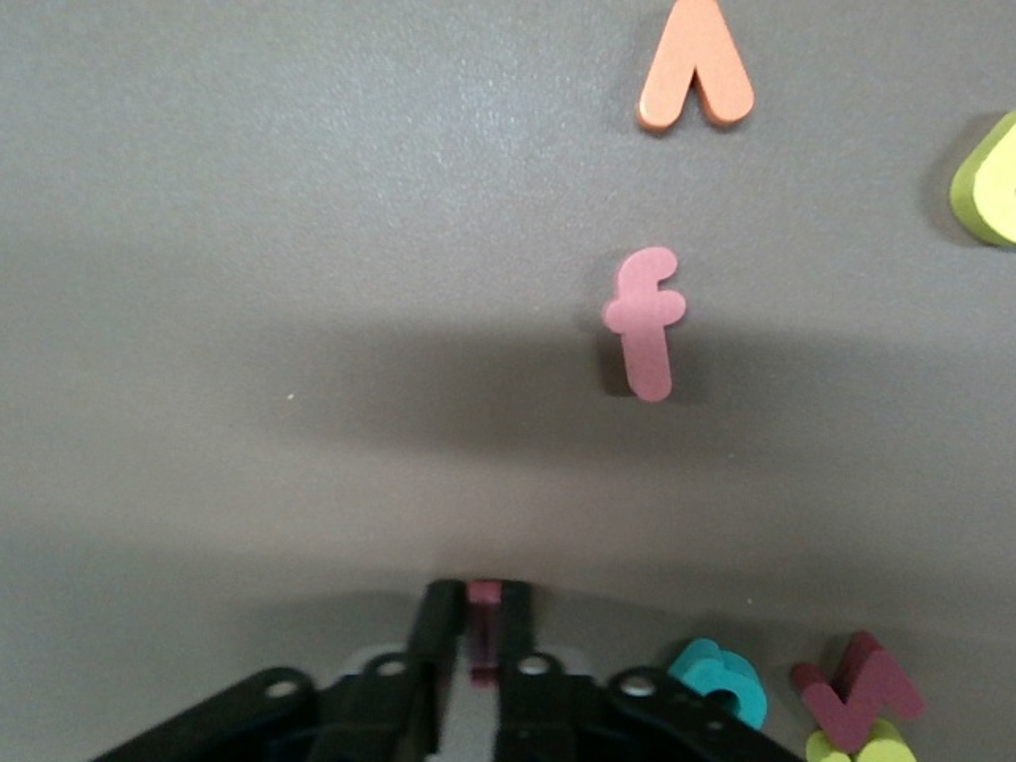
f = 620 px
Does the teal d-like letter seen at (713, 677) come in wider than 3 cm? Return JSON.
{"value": false}
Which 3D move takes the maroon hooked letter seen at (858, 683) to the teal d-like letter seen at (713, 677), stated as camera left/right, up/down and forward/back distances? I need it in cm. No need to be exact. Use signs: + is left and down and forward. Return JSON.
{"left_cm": 4, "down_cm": 0, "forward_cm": 0}
